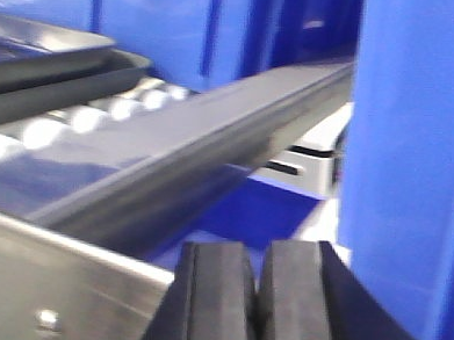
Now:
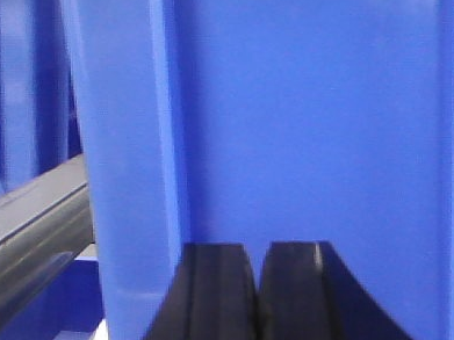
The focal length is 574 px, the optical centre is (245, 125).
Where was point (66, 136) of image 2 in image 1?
[271, 46]
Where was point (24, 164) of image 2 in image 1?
[229, 65]
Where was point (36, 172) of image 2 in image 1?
[237, 75]
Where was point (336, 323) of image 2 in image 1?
on the gripper
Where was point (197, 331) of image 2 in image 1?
on the gripper
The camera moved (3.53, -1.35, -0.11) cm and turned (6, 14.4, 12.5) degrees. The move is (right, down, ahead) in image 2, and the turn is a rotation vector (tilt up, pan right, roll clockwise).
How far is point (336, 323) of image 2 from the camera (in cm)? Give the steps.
In image 1: it moves with the camera, so can't triangulate
Depth by eye ≈ 8.4 cm
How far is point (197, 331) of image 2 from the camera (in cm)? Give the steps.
In image 1: it moves with the camera, so can't triangulate
Depth by eye ≈ 8.4 cm
